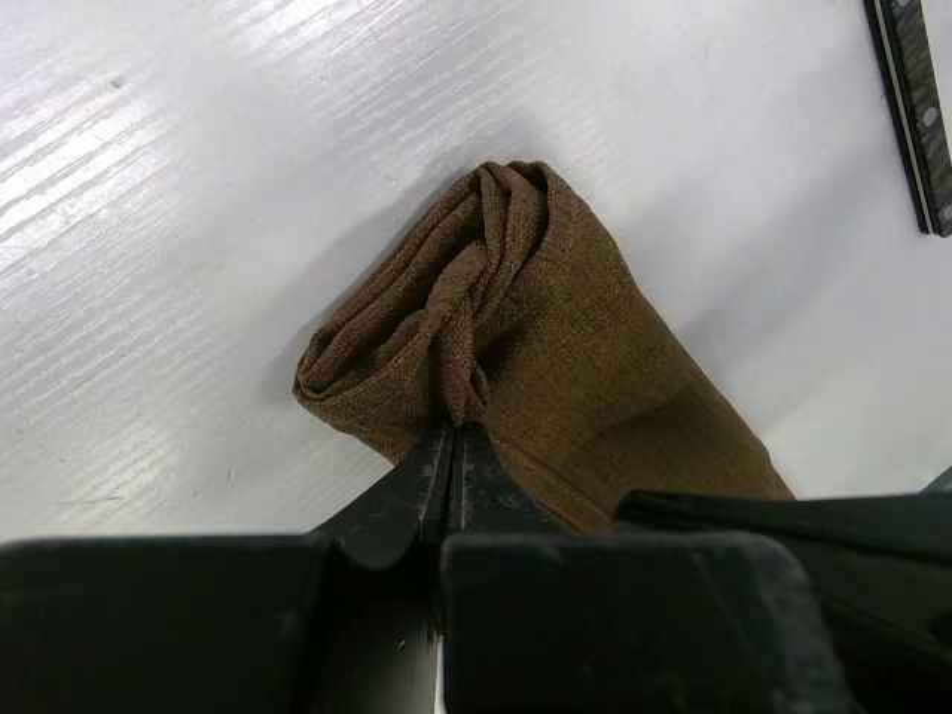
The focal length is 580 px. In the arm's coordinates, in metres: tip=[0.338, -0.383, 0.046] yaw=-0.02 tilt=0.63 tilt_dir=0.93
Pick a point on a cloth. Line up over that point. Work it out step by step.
Cloth: at (507, 319)
Spot straight below the gripper: (422, 384)
Error right in the picture ≈ 0.019 m
Error up in the picture ≈ 0.024 m
Picture right, in the arm's axes = (cos(yaw), sin(yaw)) = (cos(-0.02), sin(-0.02)) = (1.000, -0.020)
Picture up, in the arm's axes = (-sin(yaw), cos(yaw)) = (0.020, 1.000)
Move = error right * picture right + error up * picture up = 0.019 * (1.000, -0.020) + 0.024 * (0.020, 1.000) = (0.019, 0.024) m
New position = tip + move = (0.338, -0.383) + (0.019, 0.024) = (0.357, -0.359) m
Length of the move = sqrt(0.019^2 + 0.024^2) = 0.031 m
Lined up already (within 0.02 m)? 0.031 >= 0.02, so no
